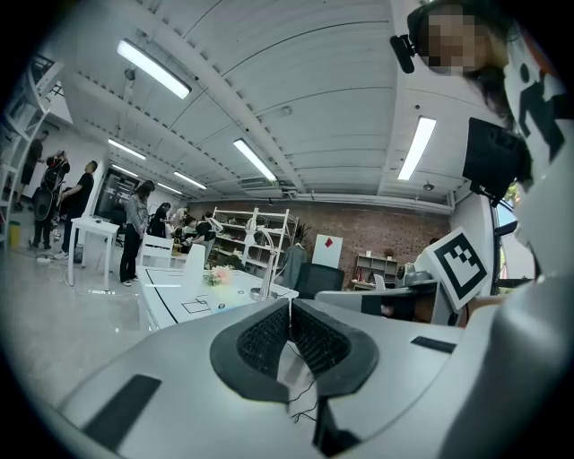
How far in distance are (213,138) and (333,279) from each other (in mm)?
3330

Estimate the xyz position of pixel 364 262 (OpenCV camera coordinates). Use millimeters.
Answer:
(1677, 665, 2710)

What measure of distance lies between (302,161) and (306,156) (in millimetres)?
193

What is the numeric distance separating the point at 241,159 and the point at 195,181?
217.2 centimetres

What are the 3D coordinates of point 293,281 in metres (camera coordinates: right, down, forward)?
(0.123, 1.084, 2.883)

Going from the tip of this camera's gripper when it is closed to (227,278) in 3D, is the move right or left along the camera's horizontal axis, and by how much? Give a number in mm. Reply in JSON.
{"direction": "left", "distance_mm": 320}

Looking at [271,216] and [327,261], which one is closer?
[327,261]

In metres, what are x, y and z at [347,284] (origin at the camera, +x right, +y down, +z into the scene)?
(1.325, 1.177, 2.772)

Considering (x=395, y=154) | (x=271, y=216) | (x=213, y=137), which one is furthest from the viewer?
(x=271, y=216)

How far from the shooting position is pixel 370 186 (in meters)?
2.800

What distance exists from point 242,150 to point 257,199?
8.259 feet

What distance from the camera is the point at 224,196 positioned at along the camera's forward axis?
5.155 metres

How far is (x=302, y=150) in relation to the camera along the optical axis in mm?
2315

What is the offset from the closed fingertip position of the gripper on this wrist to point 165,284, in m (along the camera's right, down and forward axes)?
(-0.541, 0.176, 0.338)

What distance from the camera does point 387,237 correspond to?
8.717 feet

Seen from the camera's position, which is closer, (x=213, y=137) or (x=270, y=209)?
(x=213, y=137)

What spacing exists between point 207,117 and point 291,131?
59.54 inches

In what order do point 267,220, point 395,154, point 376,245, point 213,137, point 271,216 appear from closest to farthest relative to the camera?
1. point 395,154
2. point 213,137
3. point 376,245
4. point 271,216
5. point 267,220

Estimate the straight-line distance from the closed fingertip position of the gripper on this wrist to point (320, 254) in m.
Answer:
2.659

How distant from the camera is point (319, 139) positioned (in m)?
1.952

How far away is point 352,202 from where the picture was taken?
9.703 feet

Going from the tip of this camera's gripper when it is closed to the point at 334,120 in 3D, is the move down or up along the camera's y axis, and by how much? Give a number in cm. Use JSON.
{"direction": "up", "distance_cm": 161.7}

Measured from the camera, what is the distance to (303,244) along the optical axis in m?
3.444

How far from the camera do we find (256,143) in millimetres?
2359

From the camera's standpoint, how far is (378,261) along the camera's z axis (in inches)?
101.85

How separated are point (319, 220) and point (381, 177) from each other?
175.7 centimetres
